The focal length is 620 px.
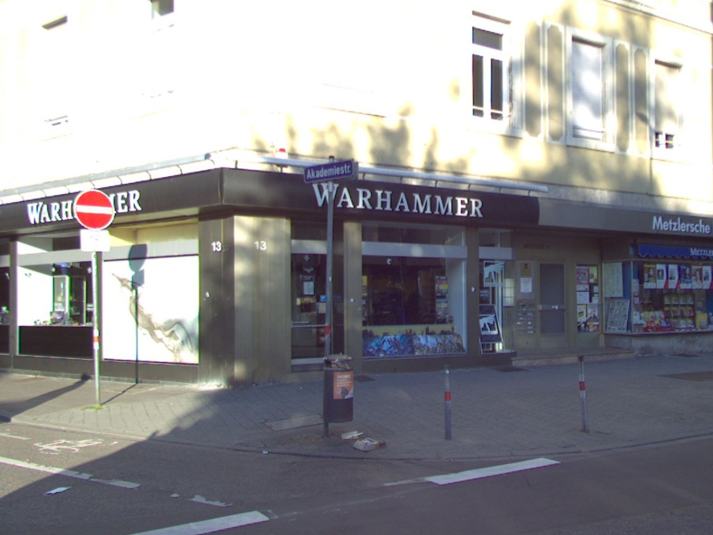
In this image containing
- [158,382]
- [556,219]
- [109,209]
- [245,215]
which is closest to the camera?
[109,209]

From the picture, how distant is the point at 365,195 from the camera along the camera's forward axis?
37.1ft

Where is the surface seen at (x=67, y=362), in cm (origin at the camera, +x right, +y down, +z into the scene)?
(-603, 194, 1360)

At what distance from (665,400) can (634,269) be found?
630 cm

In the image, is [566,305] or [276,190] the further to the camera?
[566,305]

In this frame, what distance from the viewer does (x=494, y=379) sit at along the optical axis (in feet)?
38.0

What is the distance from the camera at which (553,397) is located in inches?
378

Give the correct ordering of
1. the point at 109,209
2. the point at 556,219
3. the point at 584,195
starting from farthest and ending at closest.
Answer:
the point at 584,195 → the point at 556,219 → the point at 109,209

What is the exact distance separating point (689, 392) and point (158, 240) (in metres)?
10.4

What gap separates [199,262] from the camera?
11268 mm

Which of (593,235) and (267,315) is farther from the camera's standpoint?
(593,235)

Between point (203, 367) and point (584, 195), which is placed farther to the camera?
point (584, 195)

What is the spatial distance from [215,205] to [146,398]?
11.1ft

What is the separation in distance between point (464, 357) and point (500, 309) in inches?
74.1

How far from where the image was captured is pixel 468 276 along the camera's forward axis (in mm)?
12756

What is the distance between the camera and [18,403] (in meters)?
10.7

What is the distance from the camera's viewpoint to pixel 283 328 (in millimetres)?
11184

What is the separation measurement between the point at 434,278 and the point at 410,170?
4623mm

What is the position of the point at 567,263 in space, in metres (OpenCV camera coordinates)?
(5.25, -0.09, 15.05)

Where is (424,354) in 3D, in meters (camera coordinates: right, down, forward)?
(1.39, 1.69, 12.34)

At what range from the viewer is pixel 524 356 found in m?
14.1

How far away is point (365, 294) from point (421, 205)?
2.11 metres

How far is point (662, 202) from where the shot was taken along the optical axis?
15269 millimetres
